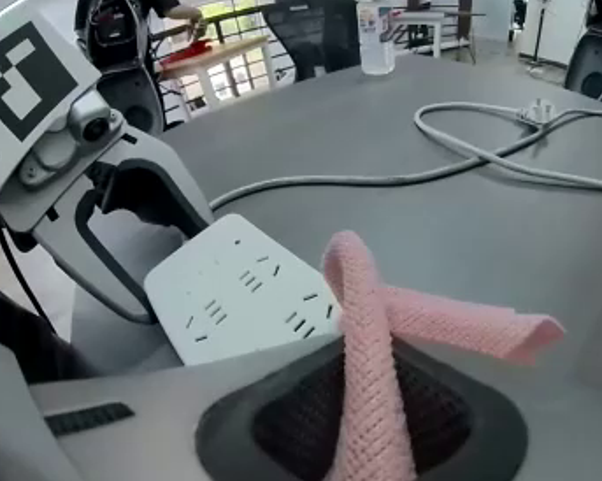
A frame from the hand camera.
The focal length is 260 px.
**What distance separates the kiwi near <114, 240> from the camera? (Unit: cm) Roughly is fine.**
This image doesn't seem to have a kiwi in it.

**Kindly provide the distance between the point at <225, 125> and the pink cloth near <371, 334>. (Unit: cm) Roughly is fine.**
44 cm

**Which one is less deep in the scene, the point at <567, 185> or the point at <304, 320>?**
The point at <304, 320> is nearer the lens.

**How much farther than the point at <402, 276> is the point at <441, 6> from the camera? (Unit: cm) Roughly is fine.**
285 cm behind.

